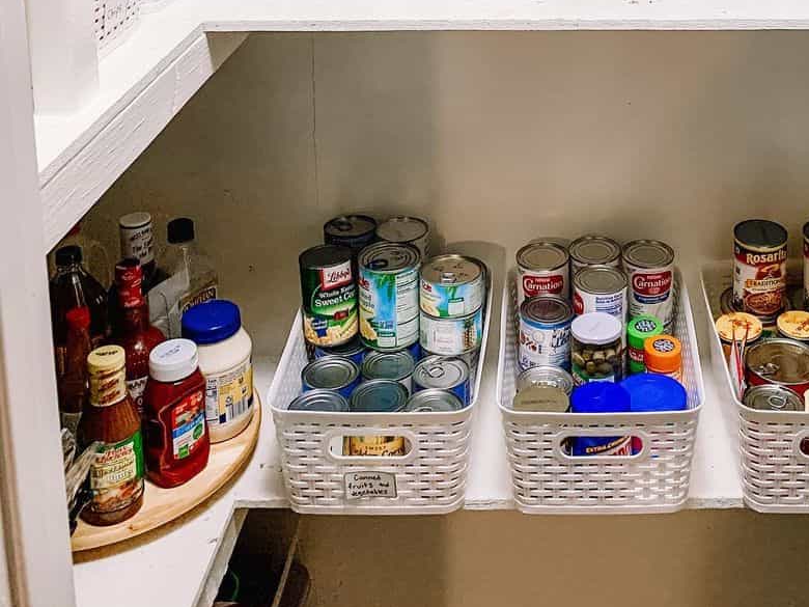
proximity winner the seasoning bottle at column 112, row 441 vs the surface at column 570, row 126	The seasoning bottle at column 112, row 441.
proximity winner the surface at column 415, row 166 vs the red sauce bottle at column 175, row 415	The red sauce bottle at column 175, row 415.
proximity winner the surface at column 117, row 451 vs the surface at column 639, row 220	The surface at column 117, row 451.
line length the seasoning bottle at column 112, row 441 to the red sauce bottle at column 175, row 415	0.1 metres.
